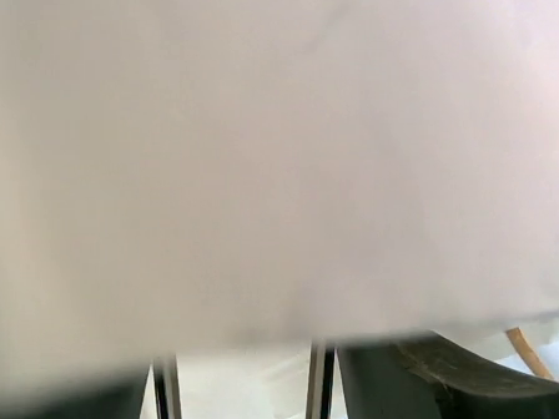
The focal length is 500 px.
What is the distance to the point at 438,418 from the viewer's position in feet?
0.194

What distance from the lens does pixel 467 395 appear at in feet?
0.178

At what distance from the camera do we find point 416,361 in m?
0.081

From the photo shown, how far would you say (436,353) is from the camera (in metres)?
0.086
